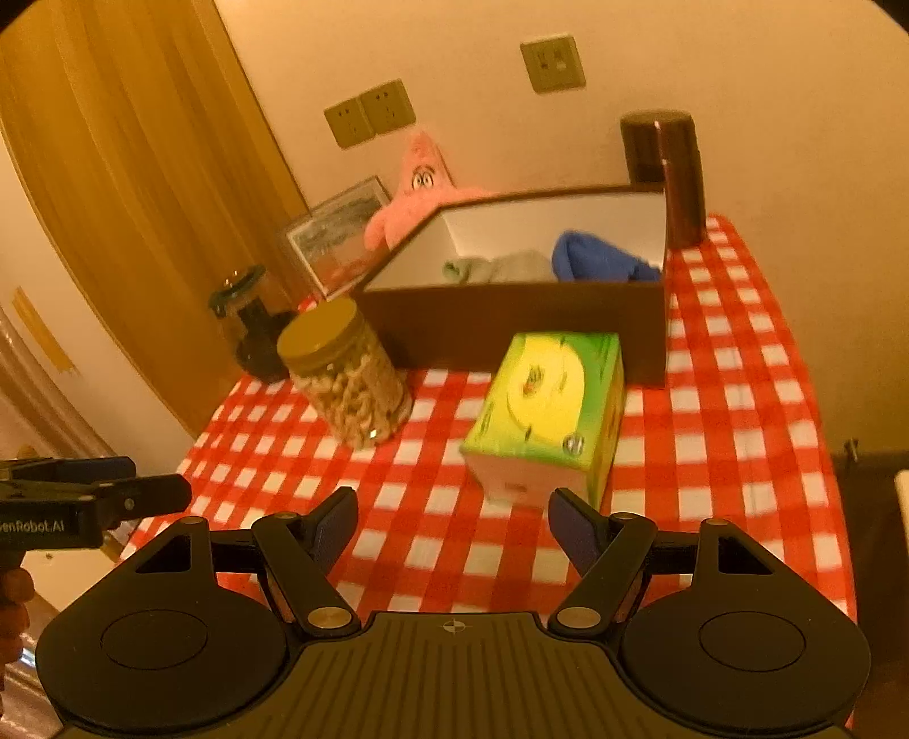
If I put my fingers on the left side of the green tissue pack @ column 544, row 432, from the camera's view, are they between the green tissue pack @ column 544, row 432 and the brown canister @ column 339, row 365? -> Yes
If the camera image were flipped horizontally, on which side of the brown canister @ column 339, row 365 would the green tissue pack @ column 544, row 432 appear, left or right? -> Left
